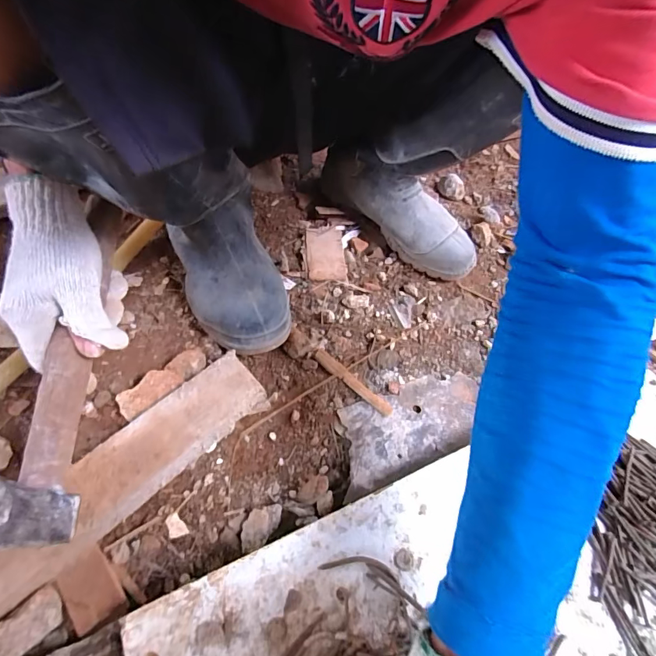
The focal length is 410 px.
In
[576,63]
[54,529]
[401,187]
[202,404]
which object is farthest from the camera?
[401,187]

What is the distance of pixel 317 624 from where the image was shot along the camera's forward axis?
0.955ft

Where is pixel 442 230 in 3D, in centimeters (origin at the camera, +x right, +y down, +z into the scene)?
(14.3, -12.4, 51.3)

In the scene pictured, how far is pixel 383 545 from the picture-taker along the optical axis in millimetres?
322

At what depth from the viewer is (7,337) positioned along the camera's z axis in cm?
42.5

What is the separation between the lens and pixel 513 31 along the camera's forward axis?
204 millimetres

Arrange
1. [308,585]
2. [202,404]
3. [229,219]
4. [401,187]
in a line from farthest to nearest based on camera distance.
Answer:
[401,187], [229,219], [202,404], [308,585]

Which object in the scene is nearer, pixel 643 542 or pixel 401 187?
pixel 643 542

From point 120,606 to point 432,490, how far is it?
261mm

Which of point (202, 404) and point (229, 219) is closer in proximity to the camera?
point (202, 404)

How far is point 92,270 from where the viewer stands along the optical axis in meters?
0.318

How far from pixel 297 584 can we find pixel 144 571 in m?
0.133

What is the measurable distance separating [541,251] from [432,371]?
239 millimetres

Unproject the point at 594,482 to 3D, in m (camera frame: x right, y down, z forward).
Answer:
(0.134, 0.077, 0.215)

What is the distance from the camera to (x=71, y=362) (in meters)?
0.313

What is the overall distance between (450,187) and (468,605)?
1.783ft

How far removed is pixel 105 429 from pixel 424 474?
0.964 ft

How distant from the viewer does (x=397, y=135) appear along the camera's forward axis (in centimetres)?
43.2

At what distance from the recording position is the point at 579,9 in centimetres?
16.9

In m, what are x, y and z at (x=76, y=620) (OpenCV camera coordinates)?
(-0.189, 0.218, 0.308)

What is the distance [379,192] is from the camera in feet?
1.657

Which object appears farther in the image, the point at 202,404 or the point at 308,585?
the point at 202,404

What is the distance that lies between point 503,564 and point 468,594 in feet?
0.078
